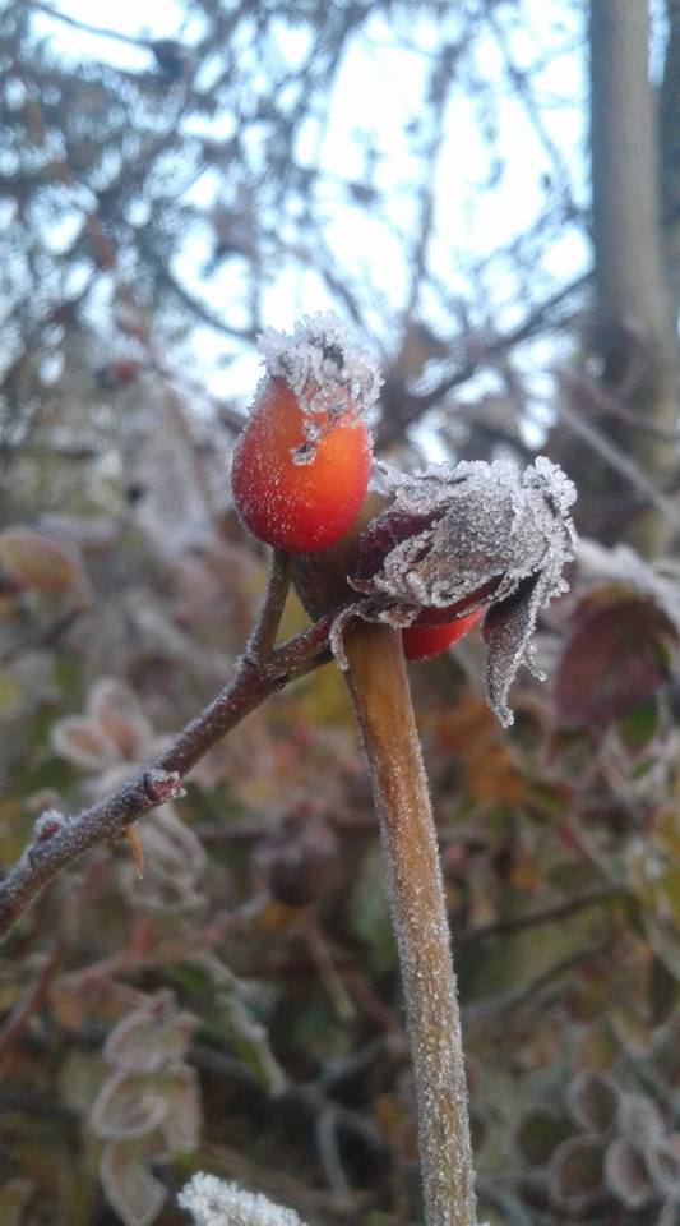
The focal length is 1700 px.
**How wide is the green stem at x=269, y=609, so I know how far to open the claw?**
2 millimetres

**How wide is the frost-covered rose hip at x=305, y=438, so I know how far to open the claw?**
11 millimetres

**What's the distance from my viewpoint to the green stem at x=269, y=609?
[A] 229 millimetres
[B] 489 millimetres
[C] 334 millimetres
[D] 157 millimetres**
D

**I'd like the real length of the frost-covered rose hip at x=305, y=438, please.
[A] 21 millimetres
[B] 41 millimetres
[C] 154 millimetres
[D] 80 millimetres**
A

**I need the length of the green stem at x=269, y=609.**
11 millimetres

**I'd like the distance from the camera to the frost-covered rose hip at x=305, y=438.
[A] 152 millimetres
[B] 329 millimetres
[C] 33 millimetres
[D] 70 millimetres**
A

